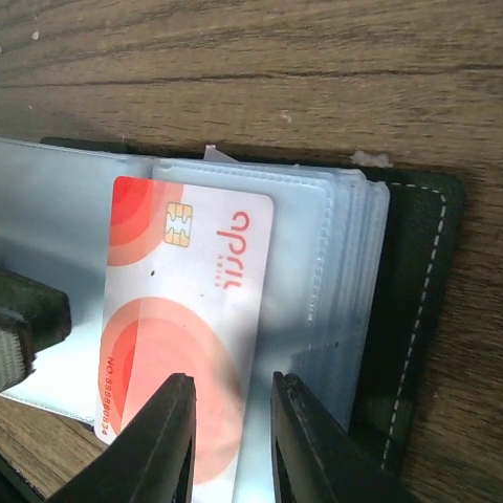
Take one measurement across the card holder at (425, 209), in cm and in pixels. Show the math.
Real span ≈ 6.4 cm
Edge pixels: (400, 467), (413, 170)
Span in pixels = sqrt((413 - 400)^2 + (467 - 170)^2) = 297 px
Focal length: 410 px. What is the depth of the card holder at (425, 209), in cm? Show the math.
Depth = focal length * real span / span in pixels = 410 * 6.4 / 297 = 8.8 cm
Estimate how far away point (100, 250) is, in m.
0.136
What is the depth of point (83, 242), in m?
0.139
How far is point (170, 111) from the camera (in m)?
0.130
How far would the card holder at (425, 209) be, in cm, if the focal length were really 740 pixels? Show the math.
Depth = focal length * real span / span in pixels = 740 * 6.4 / 297 = 15.9 cm
